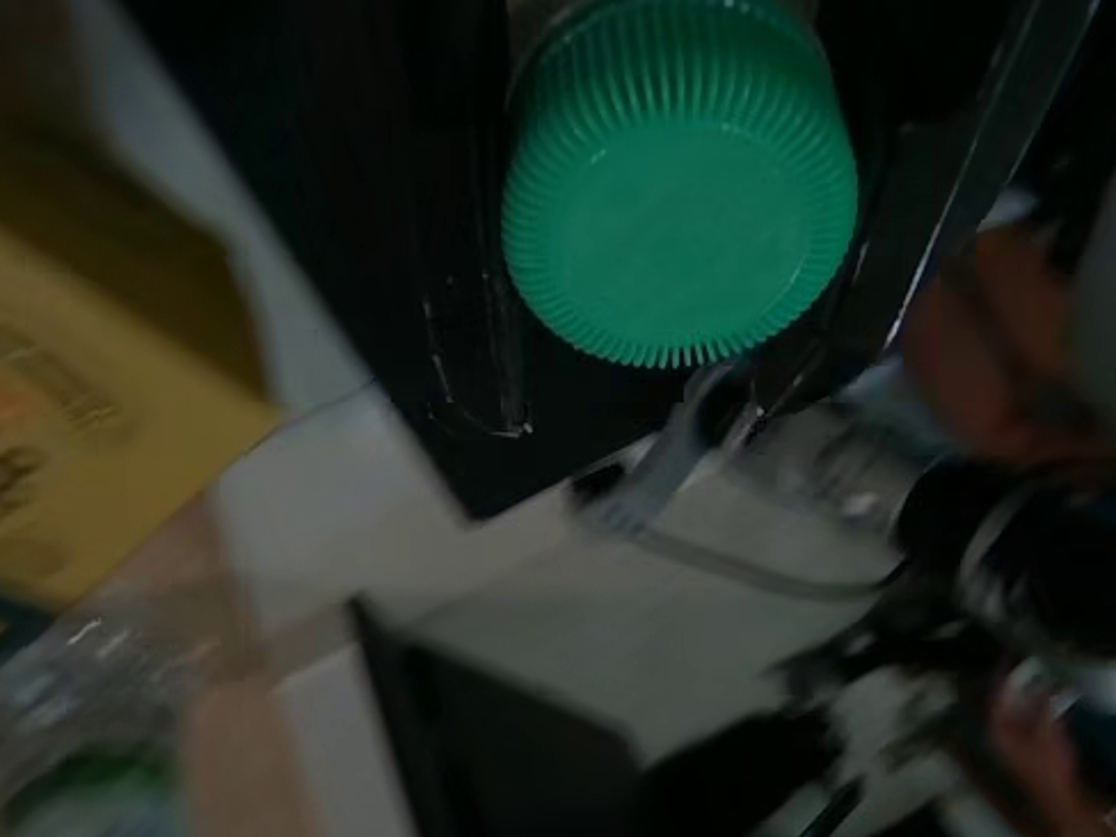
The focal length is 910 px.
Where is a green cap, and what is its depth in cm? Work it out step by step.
Pixel: (680, 168)
Endpoints: (508, 165), (854, 165)
Apparent size = 854 - 508 = 346 px
True size: about 2.6 cm
Distance = focal length * true size / apparent size = 910 * 2.6 / 346 = 6.8 cm
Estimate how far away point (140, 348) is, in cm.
14.9
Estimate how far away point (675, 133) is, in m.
0.063
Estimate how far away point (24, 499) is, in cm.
16.4
